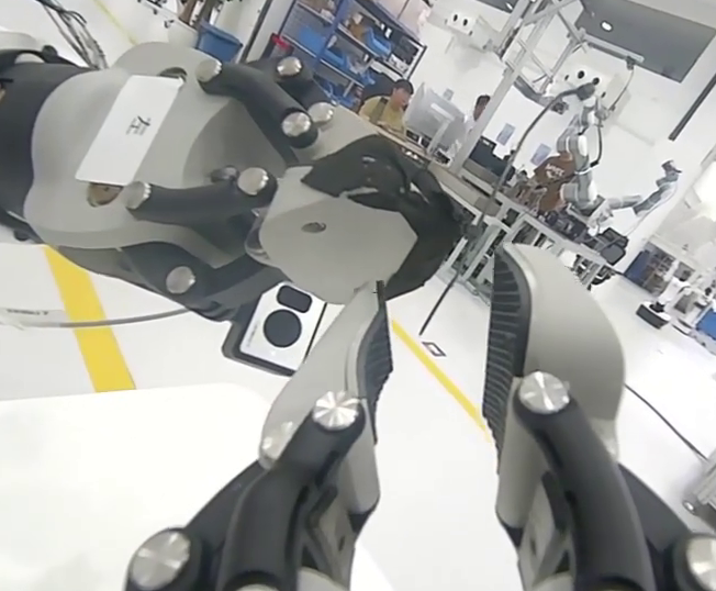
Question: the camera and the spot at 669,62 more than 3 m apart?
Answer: Yes.

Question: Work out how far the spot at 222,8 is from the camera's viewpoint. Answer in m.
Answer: About 5.5 m.

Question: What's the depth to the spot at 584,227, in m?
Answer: About 3.9 m.

